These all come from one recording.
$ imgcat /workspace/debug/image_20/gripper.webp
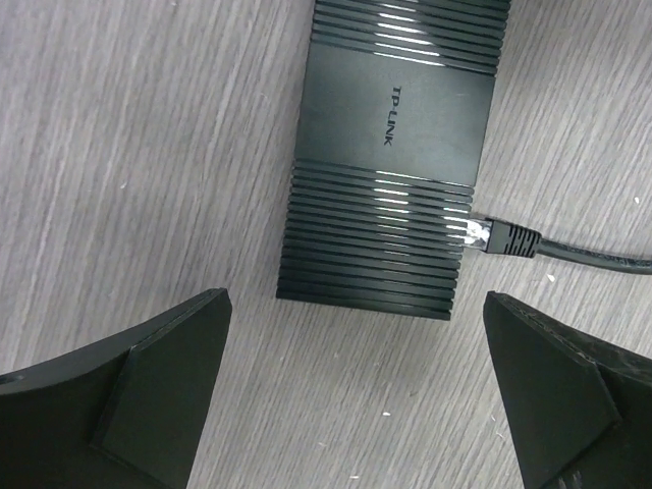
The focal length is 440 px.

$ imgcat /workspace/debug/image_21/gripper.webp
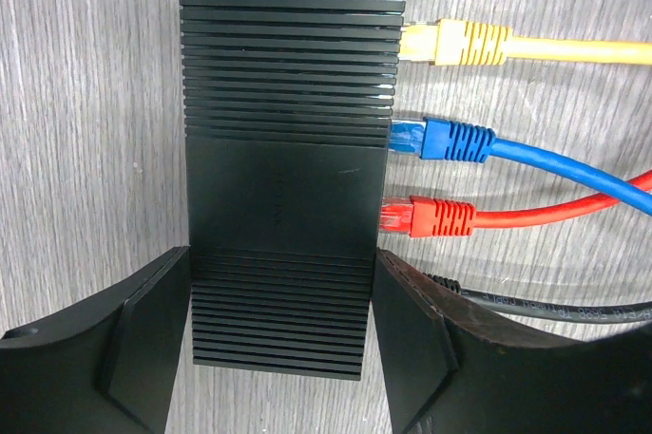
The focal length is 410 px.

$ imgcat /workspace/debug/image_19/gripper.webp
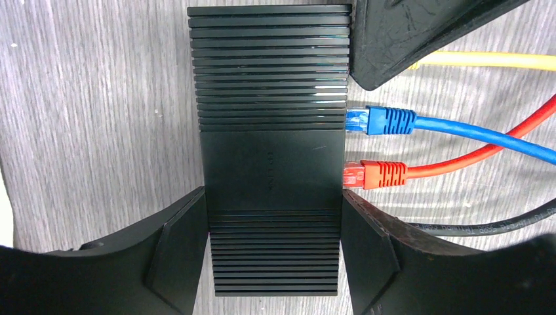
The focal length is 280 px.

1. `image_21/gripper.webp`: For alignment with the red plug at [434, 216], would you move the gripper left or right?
Right.
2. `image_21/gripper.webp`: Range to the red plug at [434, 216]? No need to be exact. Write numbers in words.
Fourteen centimetres.
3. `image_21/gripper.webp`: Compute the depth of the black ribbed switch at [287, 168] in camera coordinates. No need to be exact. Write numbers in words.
Thirteen centimetres.
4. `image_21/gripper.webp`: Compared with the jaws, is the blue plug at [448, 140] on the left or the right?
Right.
